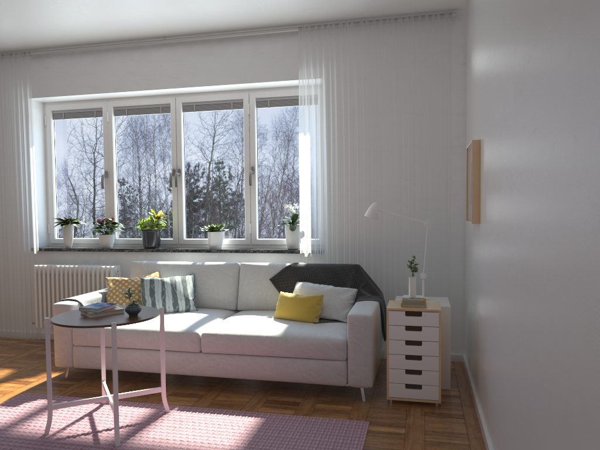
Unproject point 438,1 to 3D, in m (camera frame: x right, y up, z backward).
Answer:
(1.08, 1.81, -4.05)

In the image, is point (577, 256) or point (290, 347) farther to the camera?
point (290, 347)

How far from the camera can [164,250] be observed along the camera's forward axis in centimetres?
494

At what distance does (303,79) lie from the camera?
450 cm

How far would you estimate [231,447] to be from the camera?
2823mm

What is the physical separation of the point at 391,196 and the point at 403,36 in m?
1.33

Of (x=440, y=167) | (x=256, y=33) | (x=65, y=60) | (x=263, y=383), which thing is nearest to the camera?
(x=263, y=383)

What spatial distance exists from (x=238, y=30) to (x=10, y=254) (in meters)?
3.21

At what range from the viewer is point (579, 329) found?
119 centimetres

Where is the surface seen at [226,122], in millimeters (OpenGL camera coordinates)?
(-714, 1082, -5047)

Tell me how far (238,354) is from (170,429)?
29.5 inches

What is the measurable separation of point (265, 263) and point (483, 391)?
81.6 inches

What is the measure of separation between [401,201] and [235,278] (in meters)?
1.55

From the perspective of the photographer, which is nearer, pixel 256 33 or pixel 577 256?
pixel 577 256

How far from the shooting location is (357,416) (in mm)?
3252

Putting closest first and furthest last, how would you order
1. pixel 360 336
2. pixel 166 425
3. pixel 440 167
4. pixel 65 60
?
pixel 166 425 < pixel 360 336 < pixel 440 167 < pixel 65 60

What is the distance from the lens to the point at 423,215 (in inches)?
171

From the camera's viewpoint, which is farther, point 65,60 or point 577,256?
point 65,60

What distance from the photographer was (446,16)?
13.8ft

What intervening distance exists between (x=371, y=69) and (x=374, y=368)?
2.46 meters

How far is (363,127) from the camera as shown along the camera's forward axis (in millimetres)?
4415

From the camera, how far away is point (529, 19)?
1746 millimetres

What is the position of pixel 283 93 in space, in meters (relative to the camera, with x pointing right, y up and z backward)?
(-0.16, 1.32, -4.86)
